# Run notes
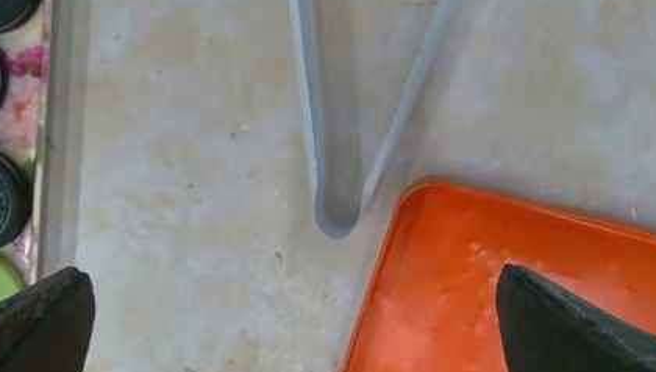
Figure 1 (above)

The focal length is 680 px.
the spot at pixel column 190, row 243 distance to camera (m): 0.288
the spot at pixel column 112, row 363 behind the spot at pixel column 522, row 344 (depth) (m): 0.163
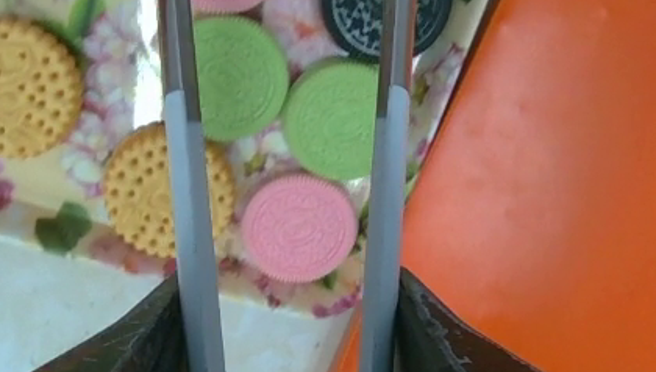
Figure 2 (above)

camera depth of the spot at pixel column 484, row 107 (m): 0.261
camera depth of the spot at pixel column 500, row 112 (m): 0.263
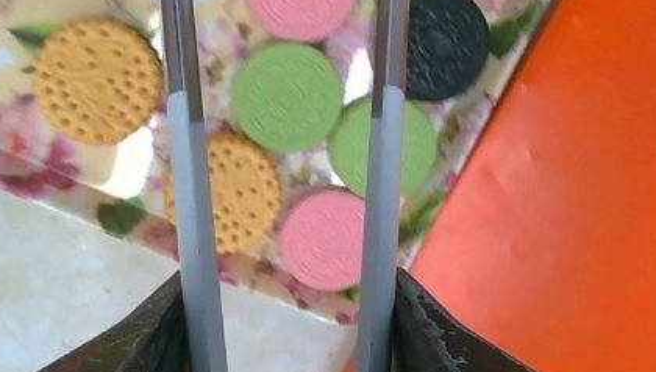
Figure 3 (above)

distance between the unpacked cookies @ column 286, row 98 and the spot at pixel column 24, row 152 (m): 0.108
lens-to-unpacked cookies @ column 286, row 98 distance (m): 0.269
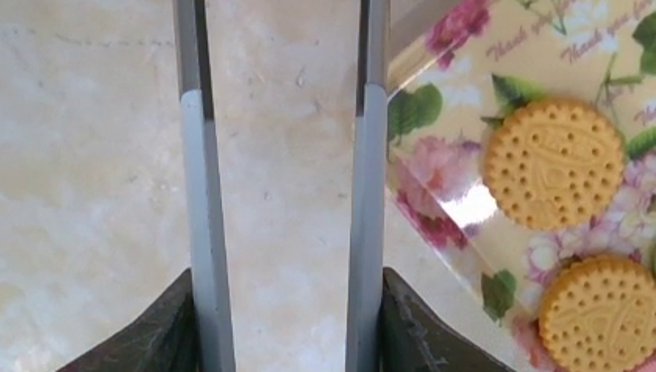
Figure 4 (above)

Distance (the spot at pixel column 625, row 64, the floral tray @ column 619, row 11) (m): 0.019
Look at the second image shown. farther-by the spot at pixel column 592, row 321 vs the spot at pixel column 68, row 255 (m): 0.054
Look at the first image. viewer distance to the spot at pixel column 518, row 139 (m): 0.272
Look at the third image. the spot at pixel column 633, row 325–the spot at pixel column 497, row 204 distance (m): 0.096
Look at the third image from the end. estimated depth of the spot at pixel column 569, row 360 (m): 0.301
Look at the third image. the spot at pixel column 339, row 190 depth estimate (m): 0.283
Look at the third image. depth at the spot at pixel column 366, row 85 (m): 0.281
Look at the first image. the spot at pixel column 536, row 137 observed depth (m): 0.271
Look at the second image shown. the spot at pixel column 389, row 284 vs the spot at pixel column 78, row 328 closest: spot at pixel column 389, row 284
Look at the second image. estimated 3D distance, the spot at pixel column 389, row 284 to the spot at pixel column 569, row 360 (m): 0.207
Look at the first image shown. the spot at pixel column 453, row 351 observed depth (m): 0.281
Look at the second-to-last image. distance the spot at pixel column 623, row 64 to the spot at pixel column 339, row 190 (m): 0.139
